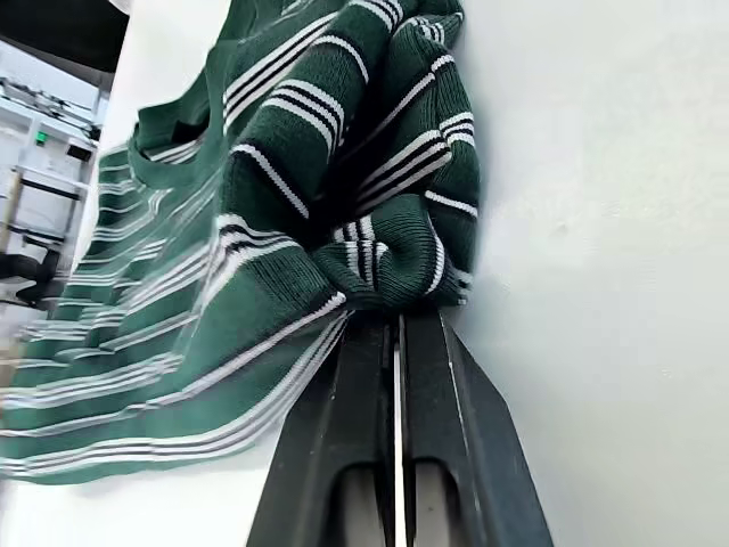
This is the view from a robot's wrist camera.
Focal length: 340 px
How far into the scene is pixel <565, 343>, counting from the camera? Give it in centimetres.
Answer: 8.0
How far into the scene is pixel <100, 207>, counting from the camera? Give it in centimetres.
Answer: 29.2
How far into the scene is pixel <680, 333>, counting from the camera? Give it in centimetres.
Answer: 6.9
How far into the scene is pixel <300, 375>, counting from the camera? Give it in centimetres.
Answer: 8.4
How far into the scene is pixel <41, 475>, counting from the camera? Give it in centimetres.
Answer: 18.8
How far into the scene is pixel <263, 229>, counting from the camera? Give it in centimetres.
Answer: 7.9
